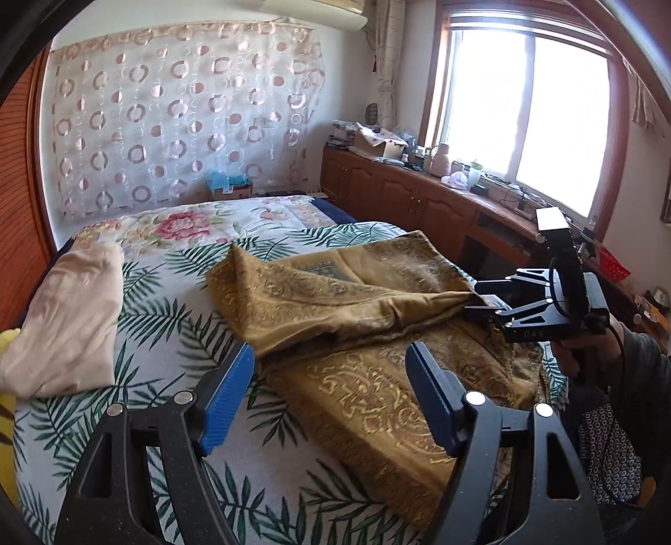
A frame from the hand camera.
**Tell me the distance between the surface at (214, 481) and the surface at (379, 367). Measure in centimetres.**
approx 15.4 cm

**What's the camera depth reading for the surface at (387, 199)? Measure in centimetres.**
It's roughly 160.8 cm from the lens.

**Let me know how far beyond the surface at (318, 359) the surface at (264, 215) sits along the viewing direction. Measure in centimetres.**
Roughly 94.5 cm farther from the camera.

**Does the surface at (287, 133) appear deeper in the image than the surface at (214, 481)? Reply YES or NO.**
YES

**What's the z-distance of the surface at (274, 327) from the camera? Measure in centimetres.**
Around 21.3 cm.

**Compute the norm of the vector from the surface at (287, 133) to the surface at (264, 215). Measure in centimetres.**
Close to 105.4 cm.

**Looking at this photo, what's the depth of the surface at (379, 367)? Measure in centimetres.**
Its depth is about 19.8 cm.

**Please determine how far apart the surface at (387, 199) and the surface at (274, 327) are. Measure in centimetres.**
Somewhere around 156.8 cm.

